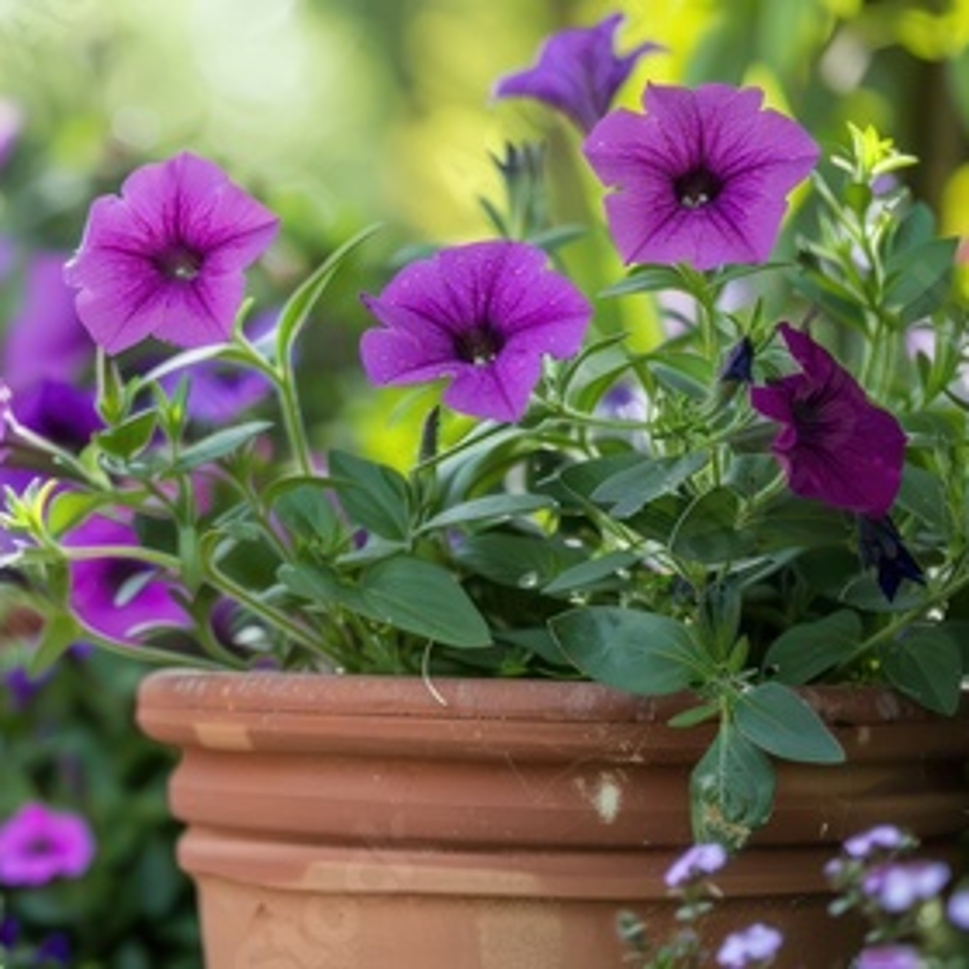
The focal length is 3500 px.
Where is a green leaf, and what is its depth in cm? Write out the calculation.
Pixel: (631, 648)
Edges: (551, 628), (707, 669)
Apparent size = sqrt((707 - 551)^2 + (669 - 628)^2) = 161 px
Actual size: about 4.7 cm
Distance from the camera = focal length * actual size / apparent size = 3500 * 4.7 / 161 = 102.2 cm
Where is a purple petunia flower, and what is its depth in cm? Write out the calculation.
Pixel: (697, 174)
Edges: (603, 181), (814, 160)
Apparent size = sqrt((814 - 603)^2 + (181 - 160)^2) = 212 px
Actual size: about 6.1 cm
Distance from the camera = focal length * actual size / apparent size = 3500 * 6.1 / 212 = 100.7 cm
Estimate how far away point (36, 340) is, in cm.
150.5
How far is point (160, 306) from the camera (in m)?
1.035
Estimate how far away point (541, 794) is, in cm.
104.0
